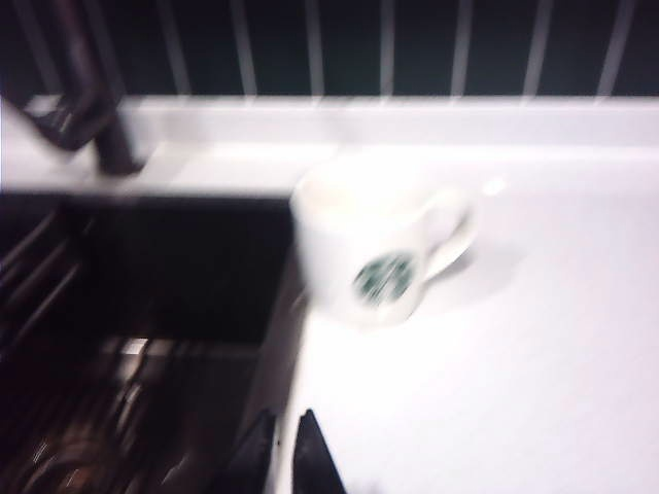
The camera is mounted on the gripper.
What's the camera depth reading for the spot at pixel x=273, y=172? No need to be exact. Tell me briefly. Around 51 centimeters.
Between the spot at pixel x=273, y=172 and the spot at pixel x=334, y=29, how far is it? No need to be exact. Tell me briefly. About 16 centimeters.
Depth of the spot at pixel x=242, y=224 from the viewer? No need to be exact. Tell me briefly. I'd estimate 45 centimeters.
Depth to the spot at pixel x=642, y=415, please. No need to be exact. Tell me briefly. 26 centimeters.
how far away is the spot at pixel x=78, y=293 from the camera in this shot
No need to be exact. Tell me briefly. It's about 48 centimeters away.
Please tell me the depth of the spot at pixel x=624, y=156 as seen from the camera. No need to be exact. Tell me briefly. 52 centimeters from the camera.
